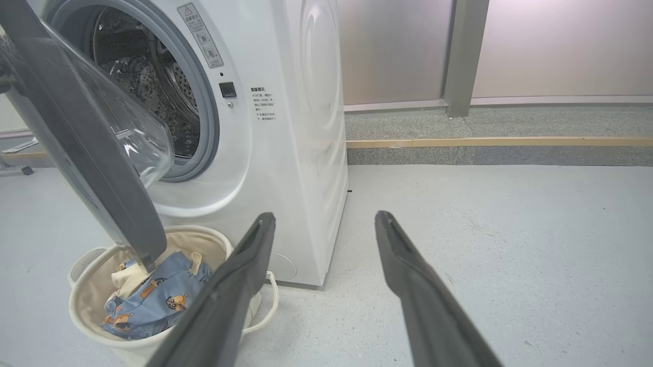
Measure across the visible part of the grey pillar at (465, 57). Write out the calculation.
Actual span ≈ 12.0 cm
Endpoints: (449, 56), (478, 59)
Span in pixels = sqrt((478 - 449)^2 + (59 - 56)^2) = 29 px
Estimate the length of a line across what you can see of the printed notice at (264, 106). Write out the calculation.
Actual span ≈ 4.9 cm
Endpoints: (260, 86), (268, 120)
Span in pixels = sqrt((268 - 260)^2 + (120 - 86)^2) = 35 px
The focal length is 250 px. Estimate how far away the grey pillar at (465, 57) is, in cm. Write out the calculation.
Distance from the camera = focal length * actual span / span in pixels = 250 * 12.0 / 29 = 103.4 cm
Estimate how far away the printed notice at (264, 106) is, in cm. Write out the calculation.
Distance from the camera = focal length * actual span / span in pixels = 250 * 4.9 / 35 = 35.0 cm
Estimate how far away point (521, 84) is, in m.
1.128
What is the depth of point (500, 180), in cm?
91.8
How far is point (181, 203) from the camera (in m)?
0.563
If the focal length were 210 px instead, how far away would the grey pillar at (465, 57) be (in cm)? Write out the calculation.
Distance from the camera = focal length * actual span / span in pixels = 210 * 12.0 / 29 = 86.9 cm
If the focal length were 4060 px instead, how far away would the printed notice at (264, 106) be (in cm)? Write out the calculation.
Distance from the camera = focal length * actual span / span in pixels = 4060 * 4.9 / 35 = 568.4 cm
